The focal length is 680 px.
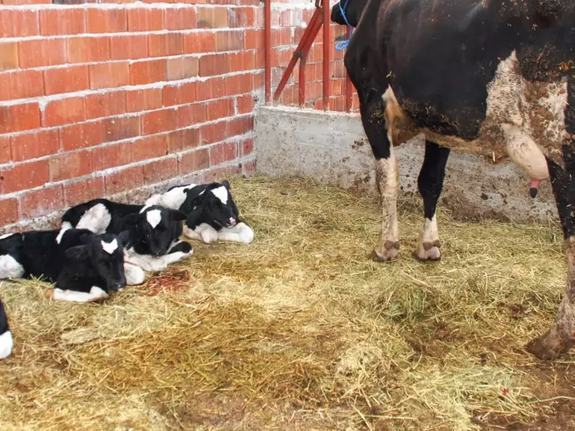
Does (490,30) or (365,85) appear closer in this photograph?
(490,30)

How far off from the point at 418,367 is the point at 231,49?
12.8 feet

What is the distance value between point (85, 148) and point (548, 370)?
3.42m

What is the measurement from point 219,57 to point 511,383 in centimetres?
403

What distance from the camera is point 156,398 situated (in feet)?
10.0

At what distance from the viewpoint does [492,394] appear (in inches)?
122

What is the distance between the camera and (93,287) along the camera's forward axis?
3.98 meters

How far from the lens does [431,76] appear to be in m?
3.63

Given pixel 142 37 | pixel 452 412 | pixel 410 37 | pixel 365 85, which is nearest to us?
pixel 452 412

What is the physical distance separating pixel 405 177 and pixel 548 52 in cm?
268

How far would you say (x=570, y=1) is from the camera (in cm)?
297

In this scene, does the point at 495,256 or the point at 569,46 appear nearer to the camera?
the point at 569,46

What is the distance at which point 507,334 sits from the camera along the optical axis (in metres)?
3.67

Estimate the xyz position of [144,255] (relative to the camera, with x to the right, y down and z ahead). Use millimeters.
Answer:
(-945, 267, 4523)

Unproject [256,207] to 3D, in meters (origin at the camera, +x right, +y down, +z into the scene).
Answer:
(-0.26, -0.07, 5.80)

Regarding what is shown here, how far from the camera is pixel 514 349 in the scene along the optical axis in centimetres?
351

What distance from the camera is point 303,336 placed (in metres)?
3.63

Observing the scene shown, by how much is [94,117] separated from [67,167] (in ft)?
1.42

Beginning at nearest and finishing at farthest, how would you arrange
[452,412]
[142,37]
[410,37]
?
[452,412] → [410,37] → [142,37]

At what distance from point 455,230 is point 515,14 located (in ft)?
7.75

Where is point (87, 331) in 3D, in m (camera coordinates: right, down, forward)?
(-1.07, 0.62, 3.65)

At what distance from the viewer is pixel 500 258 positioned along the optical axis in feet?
15.4

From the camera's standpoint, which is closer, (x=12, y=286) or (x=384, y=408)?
(x=384, y=408)
